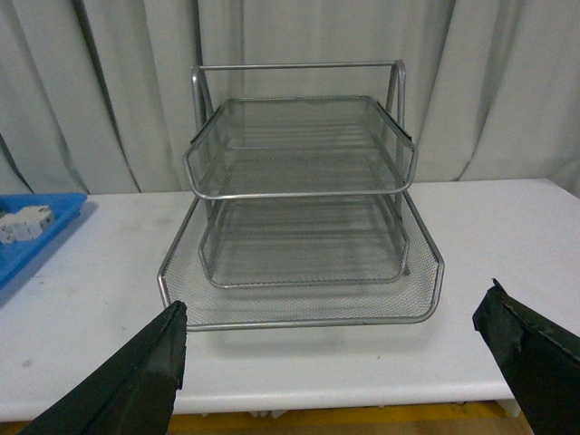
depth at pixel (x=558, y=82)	0.612 metres
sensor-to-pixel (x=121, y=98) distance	0.615 metres
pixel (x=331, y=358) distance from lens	0.388 metres
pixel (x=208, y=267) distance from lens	0.457 metres
